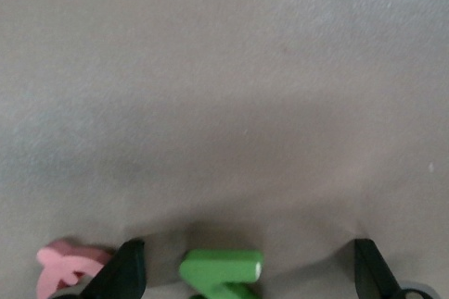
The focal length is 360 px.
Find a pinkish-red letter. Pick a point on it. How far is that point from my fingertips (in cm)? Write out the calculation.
Where the fingertips would meet: at (249, 247), depth: about 16.4 cm
Pinkish-red letter: at (67, 266), depth: about 13.9 cm
Forward = object depth - fingertip depth = 13.9 - 16.4 = -2.5 cm
Right of the fingertips: about -7.0 cm
Down from the fingertips: about -0.1 cm
Straight-line distance = sqrt(forward^2 + right^2 + down^2) = sqrt((-2.5)^2 + (-7.0)^2 + (-0.1)^2) = 7.4 cm
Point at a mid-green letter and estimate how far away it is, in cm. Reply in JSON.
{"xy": [220, 290], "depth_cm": 13.9}
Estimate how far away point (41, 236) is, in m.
0.144
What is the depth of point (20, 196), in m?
0.142
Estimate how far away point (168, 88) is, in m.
0.135
